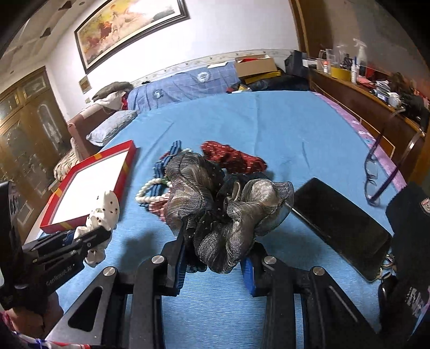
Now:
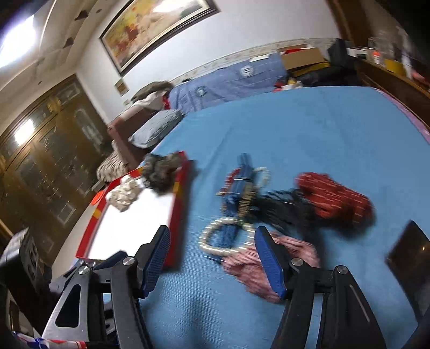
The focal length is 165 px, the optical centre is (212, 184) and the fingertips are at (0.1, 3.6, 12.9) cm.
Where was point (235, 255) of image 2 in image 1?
[157, 199]
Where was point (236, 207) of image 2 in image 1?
[163, 172]
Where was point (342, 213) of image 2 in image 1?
[235, 167]
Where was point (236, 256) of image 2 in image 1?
[158, 199]
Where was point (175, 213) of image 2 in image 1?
[120, 181]
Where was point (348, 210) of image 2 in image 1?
[239, 164]
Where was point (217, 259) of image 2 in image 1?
[146, 205]
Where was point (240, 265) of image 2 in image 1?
[160, 205]
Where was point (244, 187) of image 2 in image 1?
[170, 159]
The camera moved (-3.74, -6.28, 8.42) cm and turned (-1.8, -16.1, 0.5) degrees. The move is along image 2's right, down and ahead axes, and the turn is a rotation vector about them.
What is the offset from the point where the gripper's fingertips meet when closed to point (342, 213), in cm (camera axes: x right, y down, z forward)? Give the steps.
Match in image 1: (235, 167)
Lens distortion: too large to triangulate
Depth by eye ≈ 12.6 cm
Right of the camera ≈ 13.1 cm
Down from the camera ≈ 2.9 cm
From the fingertips = (right, down, depth) − fingertips = (13.1, 2.9, 12.6) − (0.1, 3.6, 12.9) = (13.0, -0.7, -0.3) cm
Is that point where the fingertips would close? no
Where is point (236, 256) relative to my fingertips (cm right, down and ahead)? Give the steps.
Match in image 1: (158, 199)
Lens distortion: too large to triangulate
Depth by eye ≈ 16.3 cm
Right of the camera ≈ 2.6 cm
Down from the camera ≈ 7.7 cm
From the fingertips = (right, down, depth) − fingertips = (2.6, 7.7, 16.3) − (0.1, 3.6, 12.9) = (2.5, 4.1, 3.4) cm
Is that point where the fingertips would close? no
